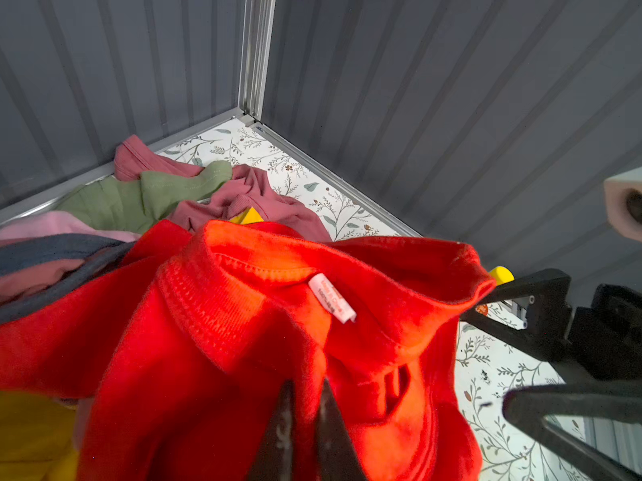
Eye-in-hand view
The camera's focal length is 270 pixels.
Operator: A card covers exactly one half of the image, left or right. Which half must it be if the part of the pink garment near x=53, y=223 is showing?
[A] left [B] right
Robot: B
Operator: Which side of centre would the red fabric near x=187, y=334 appear on in a copy of this photo wrongly mirrored left-to-right twice, left or right?
[A] right [B] left
Robot: B
Operator: To centre the pink garment near x=53, y=223 in the photo, should the camera be panned right or left?
[A] right [B] left
Robot: B
